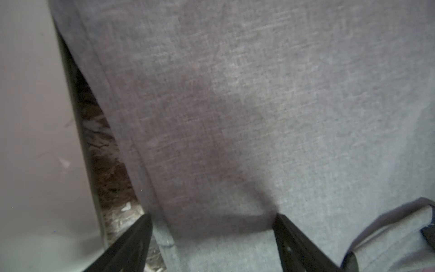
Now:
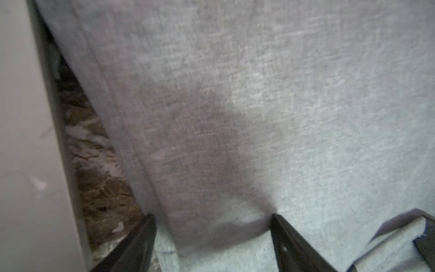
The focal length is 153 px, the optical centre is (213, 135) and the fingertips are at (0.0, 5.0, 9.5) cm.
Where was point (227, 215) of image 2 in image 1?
[220, 200]
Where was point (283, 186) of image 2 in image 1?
[274, 173]
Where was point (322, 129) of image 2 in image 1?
[303, 112]
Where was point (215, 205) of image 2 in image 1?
[207, 188]
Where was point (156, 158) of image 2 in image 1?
[151, 145]
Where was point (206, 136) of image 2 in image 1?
[193, 122]
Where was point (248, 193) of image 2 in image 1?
[237, 176]
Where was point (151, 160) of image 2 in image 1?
[146, 147]
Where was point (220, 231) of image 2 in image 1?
[215, 217]
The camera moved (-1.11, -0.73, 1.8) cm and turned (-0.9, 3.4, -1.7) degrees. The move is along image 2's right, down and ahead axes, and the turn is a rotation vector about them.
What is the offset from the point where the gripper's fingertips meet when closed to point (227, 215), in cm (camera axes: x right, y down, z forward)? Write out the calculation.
Match in image 1: (220, 200)
Lens distortion: small
With the camera's turn undone = (220, 200) rotated by (0.9, -3.4, 1.7) degrees = (209, 197)
Parallax in x = 209 - 227 = -18 px
Pixels from centre = 209 - 213 = -4 px
Depth = (focal length * move right - pixels from centre * move ahead) / parallax = (153 * (-1.11) - (-4) * 1.8) / (-18) = (-169.83 - (-7.2)) / (-18) = -162.63 / (-18) = 9.0 cm
Right of the camera ≈ 0.8 cm
Down from the camera ≈ 4.5 cm
Offset = (right, down, depth) - fingertips = (0.8, 4.5, 9.0) - (0.0, 5.0, 9.5) = (0.8, -0.5, -0.5) cm
Between the fingers? yes
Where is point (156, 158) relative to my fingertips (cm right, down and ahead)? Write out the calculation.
Match in image 1: (151, 145)
Lens distortion: small
With the camera's turn undone = (151, 145) rotated by (0.9, -3.4, 1.7) degrees = (140, 141)
Parallax in y = 141 - 158 = -17 px
Pixels from centre = 141 - 135 = 6 px
Depth = (focal length * move down - pixels from centre * move ahead) / parallax = (153 * (-0.73) - 6 * 1.8) / (-17) = (-111.69 - 10.8) / (-17) = -122.49 / (-17) = 7.2 cm
Right of the camera = (x - centre x) * depth / focal length = (156 - 213) * 7.2 / 153 = -2.7 cm
Down from the camera = (y - centre y) * depth / focal length = (158 - 135) * 7.2 / 153 = 1.1 cm
Offset = (right, down, depth) - fingertips = (-2.7, 1.1, 7.2) - (0.0, 5.0, 9.5) = (-2.7, -3.9, -2.3) cm
Between the fingers? no
